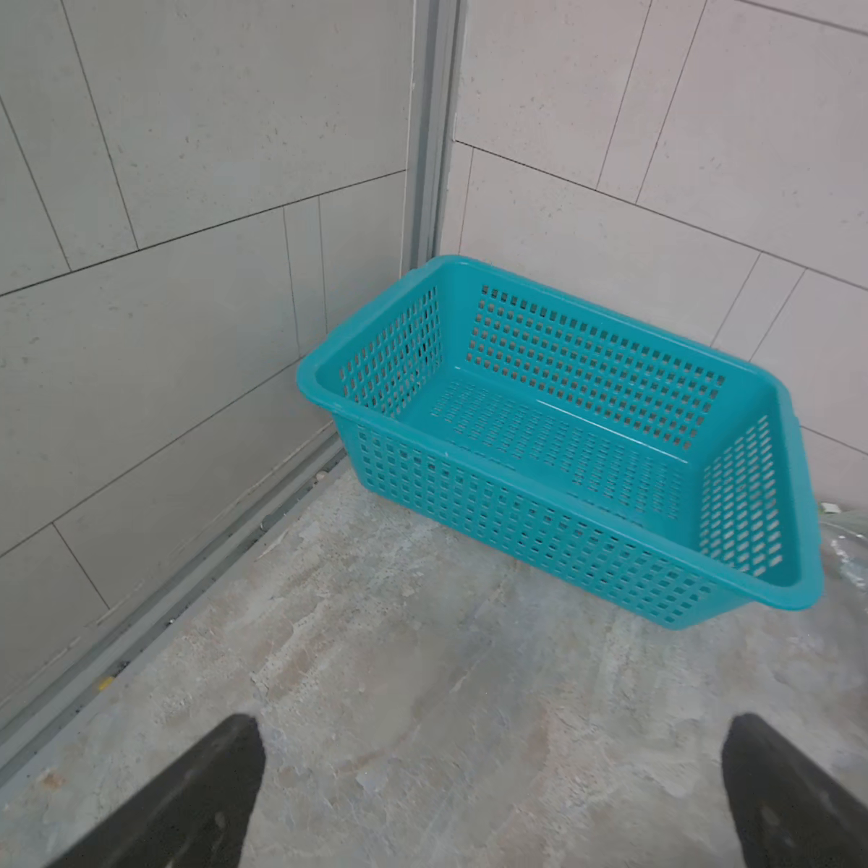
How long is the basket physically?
13.4 in
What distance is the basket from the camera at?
19.0 in
